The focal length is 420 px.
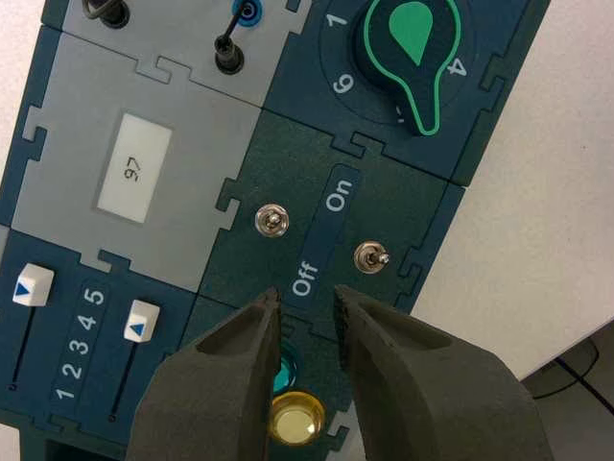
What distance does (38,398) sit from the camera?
0.693ft

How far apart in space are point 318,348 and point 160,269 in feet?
0.310

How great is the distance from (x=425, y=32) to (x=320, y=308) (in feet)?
0.451

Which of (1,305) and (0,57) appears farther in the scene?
(0,57)

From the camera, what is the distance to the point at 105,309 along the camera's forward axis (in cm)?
20.6

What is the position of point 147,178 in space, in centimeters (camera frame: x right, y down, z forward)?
(-7.8, -2.5, 19.7)

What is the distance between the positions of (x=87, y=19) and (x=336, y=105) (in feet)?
0.394

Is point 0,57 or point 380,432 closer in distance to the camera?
point 380,432

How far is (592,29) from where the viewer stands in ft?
0.967

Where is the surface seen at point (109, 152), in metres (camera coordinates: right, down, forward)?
(-0.095, -0.038, 0.193)

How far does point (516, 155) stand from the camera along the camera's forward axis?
12.06 inches

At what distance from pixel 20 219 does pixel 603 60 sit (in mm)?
378

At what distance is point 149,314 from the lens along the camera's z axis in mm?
198

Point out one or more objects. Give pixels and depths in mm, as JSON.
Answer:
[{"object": "bottom slider", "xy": [142, 320], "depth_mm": 195}, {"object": "green knob", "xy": [411, 48], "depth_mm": 182}, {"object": "small display", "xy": [133, 171], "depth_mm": 196}]

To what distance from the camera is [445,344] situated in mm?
91

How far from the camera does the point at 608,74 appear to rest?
0.301m

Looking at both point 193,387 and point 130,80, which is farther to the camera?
point 130,80

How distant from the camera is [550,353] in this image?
33.8 cm
